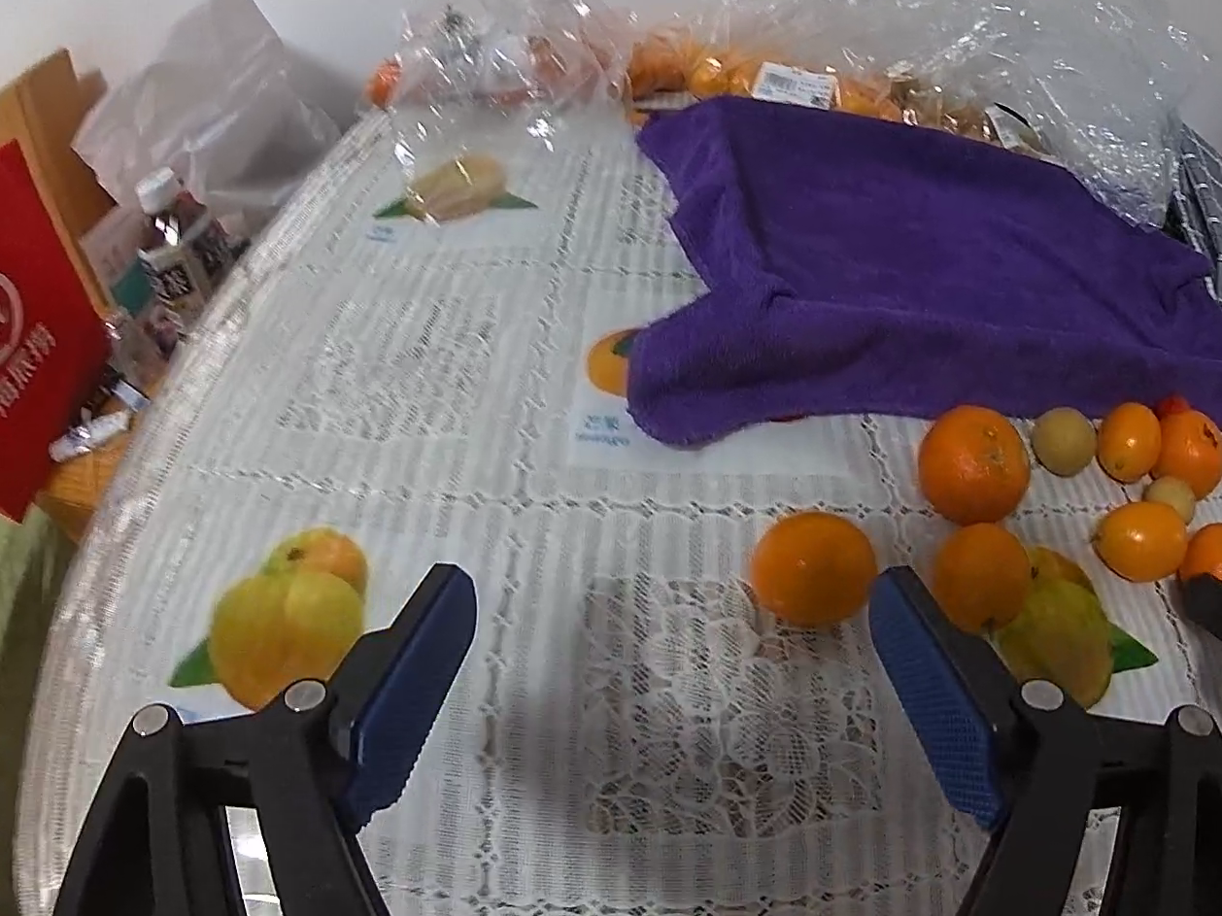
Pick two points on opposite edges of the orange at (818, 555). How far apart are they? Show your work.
Real size ≈ 3.2 cm
Endpoints: (788, 624), (836, 515)
Size in the image = √((836 − 788)² + (624 − 515)²) = 119 px
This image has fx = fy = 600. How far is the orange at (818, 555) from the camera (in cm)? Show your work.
Distance from the camera = focal length × real size ÷ size in the image = 600 × 3.2 ÷ 119 = 16.1 cm
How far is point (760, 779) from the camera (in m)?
0.131
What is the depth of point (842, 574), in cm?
14.9
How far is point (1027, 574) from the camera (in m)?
0.156
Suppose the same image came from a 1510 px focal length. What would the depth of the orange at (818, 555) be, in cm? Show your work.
Distance from the camera = focal length × real size ÷ size in the image = 1510 × 3.2 ÷ 119 = 40.6 cm
